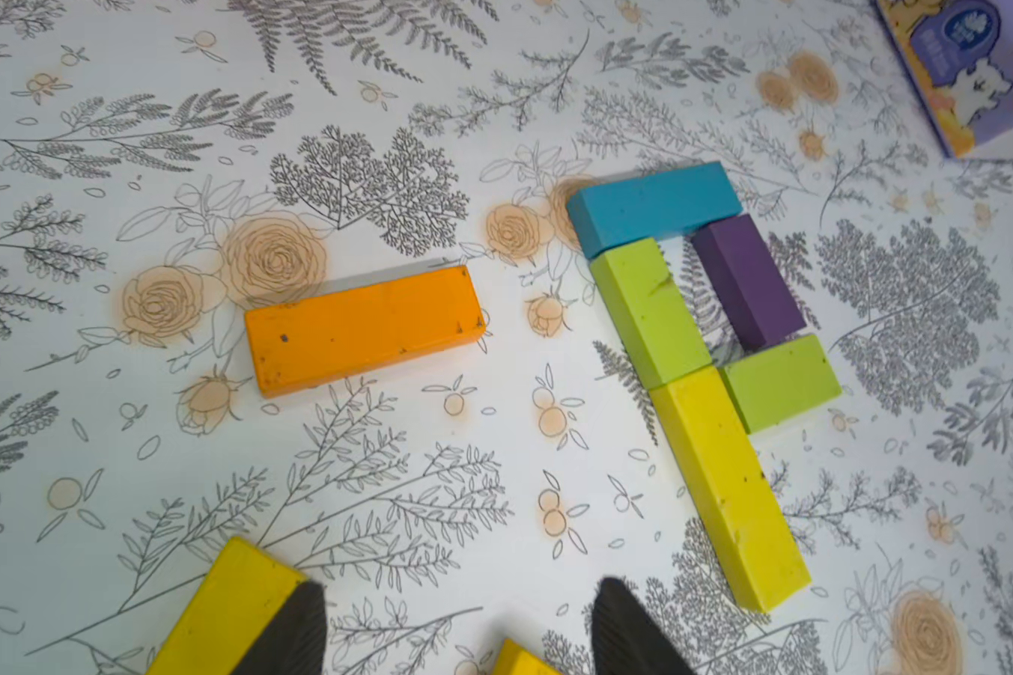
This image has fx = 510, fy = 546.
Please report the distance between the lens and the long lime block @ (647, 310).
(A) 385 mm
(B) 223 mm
(B)
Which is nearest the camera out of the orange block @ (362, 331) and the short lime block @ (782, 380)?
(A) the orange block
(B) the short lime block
(A)
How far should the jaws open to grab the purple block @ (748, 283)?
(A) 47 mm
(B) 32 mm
(B)
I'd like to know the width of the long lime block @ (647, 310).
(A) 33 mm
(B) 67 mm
(A)
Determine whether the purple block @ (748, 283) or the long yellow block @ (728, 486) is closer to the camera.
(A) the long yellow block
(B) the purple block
(A)
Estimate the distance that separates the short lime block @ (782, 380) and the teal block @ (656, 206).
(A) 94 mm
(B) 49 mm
(A)
